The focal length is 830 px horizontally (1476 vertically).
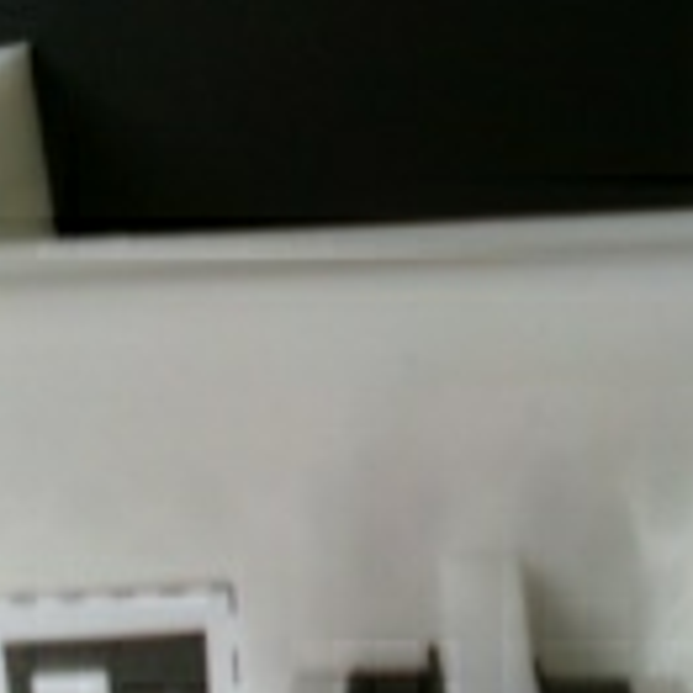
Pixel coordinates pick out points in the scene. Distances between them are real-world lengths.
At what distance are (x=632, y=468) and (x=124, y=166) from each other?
3.30 inches

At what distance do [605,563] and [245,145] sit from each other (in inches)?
2.67

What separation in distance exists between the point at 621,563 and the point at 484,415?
22 mm

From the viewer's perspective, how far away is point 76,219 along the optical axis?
0.462 feet

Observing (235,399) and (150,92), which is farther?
(150,92)

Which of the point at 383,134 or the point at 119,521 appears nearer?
the point at 119,521

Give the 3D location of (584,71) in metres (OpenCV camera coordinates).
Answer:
(0.038, -0.025, 0.132)

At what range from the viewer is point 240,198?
0.455 feet

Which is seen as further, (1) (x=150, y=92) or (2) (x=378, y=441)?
(1) (x=150, y=92)

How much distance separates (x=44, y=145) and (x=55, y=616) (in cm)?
4.7

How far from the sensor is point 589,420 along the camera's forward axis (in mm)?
103

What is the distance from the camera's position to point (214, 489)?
0.355 ft

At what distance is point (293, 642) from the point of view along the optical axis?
11.2cm

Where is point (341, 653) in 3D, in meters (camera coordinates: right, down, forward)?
(-0.001, 0.023, 0.112)

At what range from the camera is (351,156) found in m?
0.137

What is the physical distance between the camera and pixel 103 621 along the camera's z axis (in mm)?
113

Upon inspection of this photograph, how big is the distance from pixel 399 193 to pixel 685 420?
5.3 cm

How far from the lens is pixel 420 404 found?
0.342 ft

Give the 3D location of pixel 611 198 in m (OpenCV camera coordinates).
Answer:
(0.044, -0.014, 0.136)

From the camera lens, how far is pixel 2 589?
113 millimetres
